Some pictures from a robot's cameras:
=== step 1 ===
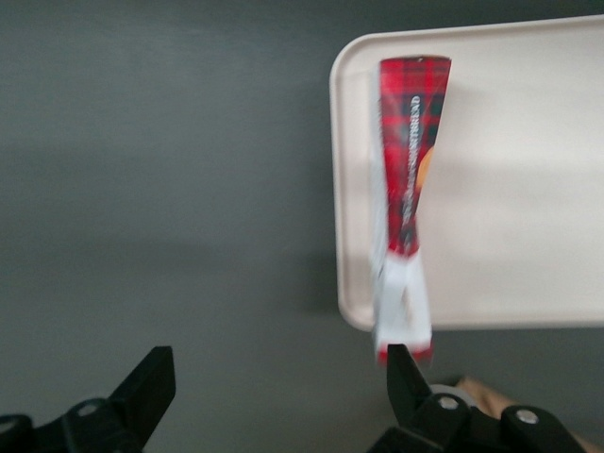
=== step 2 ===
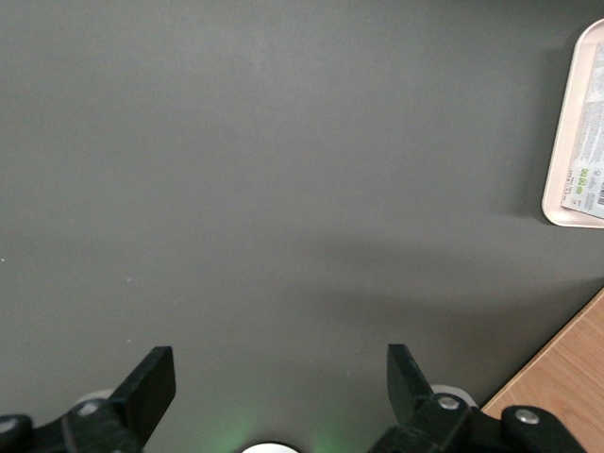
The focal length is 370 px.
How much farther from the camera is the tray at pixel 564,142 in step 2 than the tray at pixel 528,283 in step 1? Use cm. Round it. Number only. 14
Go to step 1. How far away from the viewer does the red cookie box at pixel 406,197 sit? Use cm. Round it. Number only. 22
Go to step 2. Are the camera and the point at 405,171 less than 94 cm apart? Yep.
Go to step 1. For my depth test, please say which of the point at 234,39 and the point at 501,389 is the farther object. point at 501,389
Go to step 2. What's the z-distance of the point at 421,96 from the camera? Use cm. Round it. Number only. 49
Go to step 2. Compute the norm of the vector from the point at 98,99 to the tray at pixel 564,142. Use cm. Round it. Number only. 65
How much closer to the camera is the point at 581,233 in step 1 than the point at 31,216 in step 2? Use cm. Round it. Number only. 24
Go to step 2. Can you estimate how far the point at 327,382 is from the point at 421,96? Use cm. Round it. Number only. 47
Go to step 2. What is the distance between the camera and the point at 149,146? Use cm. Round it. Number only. 54
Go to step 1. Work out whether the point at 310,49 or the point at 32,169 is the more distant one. point at 32,169
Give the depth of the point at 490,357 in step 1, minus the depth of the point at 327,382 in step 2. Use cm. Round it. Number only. -24
